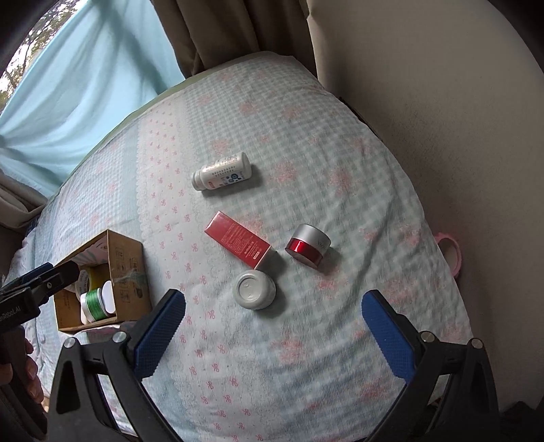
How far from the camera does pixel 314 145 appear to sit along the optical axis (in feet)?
1.17

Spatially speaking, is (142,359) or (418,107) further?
(418,107)

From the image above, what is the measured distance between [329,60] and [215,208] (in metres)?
0.65

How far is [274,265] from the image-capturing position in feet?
1.03

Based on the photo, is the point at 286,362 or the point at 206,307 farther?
the point at 206,307

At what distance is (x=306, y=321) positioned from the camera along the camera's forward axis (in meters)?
0.27

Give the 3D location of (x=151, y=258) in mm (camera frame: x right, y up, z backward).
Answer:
(-246, -53, -370)

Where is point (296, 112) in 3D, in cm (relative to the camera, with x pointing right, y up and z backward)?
(5.2, 26.2, -39.6)

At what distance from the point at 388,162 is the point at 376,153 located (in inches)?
1.04

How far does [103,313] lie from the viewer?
306 mm

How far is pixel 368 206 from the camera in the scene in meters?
0.31

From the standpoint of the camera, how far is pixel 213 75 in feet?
1.61

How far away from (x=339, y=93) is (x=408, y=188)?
518mm

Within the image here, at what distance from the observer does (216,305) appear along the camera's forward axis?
319mm

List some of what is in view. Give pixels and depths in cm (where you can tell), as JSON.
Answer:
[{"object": "white jar", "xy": [253, 290], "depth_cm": 26.9}, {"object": "beige wall", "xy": [442, 101]}, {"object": "red carton", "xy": [241, 243], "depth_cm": 29.8}, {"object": "cardboard box", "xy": [131, 272], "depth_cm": 32.1}, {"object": "white bottle", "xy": [223, 175], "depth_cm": 33.9}, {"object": "silver lid", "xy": [311, 235], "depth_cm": 27.1}]

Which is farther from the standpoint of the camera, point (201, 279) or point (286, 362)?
point (201, 279)

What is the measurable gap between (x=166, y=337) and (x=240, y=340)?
231 millimetres

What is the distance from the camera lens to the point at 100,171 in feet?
1.64
